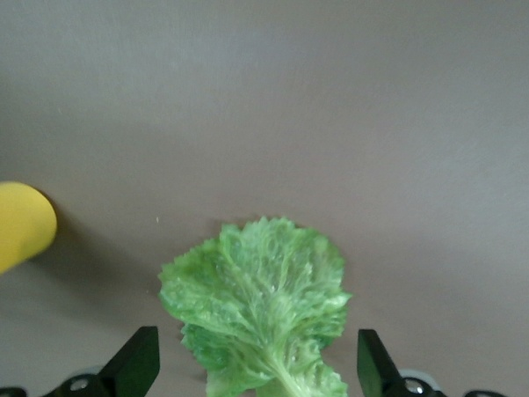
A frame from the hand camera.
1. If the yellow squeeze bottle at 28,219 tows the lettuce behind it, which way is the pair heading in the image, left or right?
left
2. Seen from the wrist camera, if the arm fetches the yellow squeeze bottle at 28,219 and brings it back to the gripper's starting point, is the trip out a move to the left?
yes
